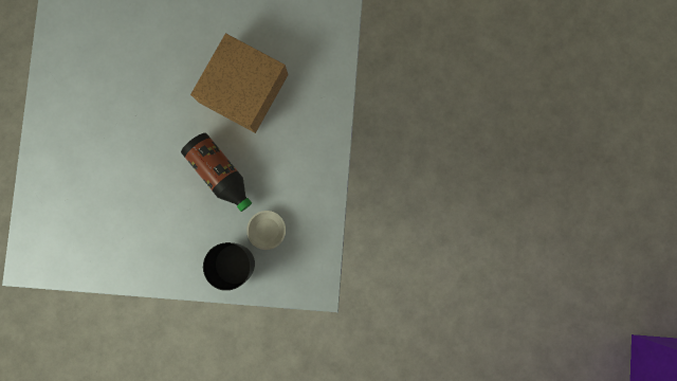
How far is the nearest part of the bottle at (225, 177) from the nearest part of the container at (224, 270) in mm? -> 66
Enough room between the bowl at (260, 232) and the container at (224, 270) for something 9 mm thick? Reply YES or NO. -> YES
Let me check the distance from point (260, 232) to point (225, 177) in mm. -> 143
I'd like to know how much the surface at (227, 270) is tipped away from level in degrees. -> 0
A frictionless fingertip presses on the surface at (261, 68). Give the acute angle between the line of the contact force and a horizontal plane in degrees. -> 90
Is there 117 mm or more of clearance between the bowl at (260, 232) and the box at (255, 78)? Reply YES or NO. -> YES
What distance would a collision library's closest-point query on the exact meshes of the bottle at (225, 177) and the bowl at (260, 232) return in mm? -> 21
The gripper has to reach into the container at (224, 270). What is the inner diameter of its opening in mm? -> 92
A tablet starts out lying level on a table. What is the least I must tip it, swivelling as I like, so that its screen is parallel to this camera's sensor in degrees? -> 5
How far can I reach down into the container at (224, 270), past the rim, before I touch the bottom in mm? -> 89
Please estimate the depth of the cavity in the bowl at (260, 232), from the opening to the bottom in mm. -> 17
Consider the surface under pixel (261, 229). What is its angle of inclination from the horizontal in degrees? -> 2
